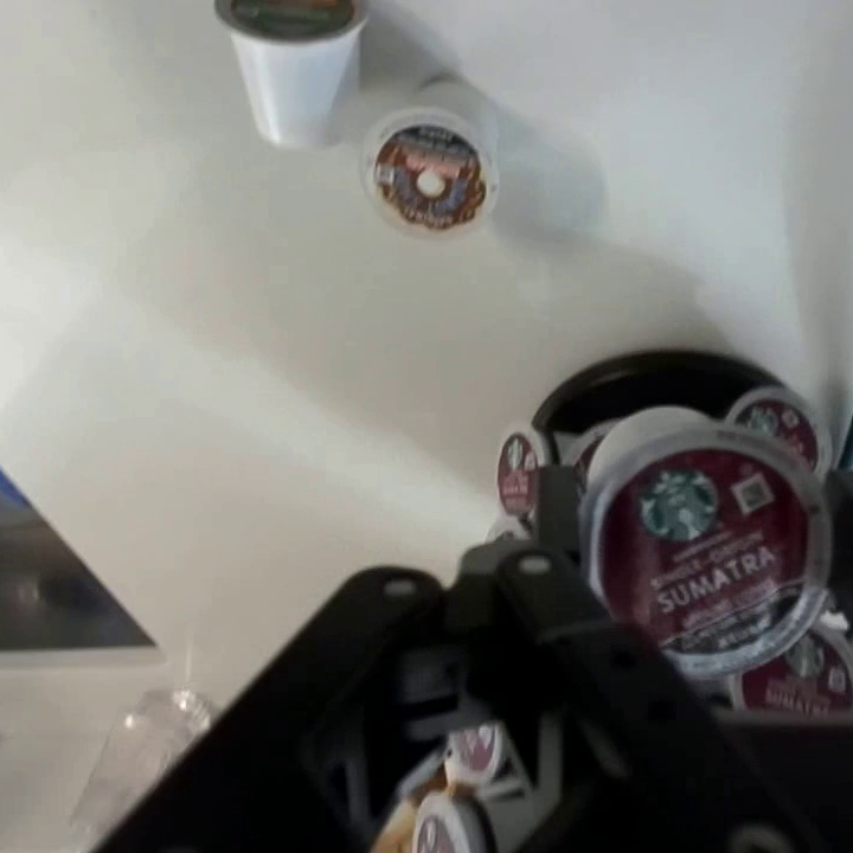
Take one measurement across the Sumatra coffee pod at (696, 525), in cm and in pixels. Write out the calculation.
Real size ≈ 5.0 cm
Edges: (631, 449), (796, 640)
Apparent size = √((796 − 631)² + (640 − 449)²) = 252 px
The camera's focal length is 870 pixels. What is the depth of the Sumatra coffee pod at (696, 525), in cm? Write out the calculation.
Distance = focal length × real size ÷ apparent size = 870 × 5.0 ÷ 252 = 17.3 cm
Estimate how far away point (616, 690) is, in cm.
9.1
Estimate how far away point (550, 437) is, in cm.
39.3
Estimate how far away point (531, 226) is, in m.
0.375
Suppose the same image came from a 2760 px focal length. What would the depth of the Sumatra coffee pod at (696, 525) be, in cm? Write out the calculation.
Distance = focal length × real size ÷ apparent size = 2760 × 5.0 ÷ 252 = 54.8 cm
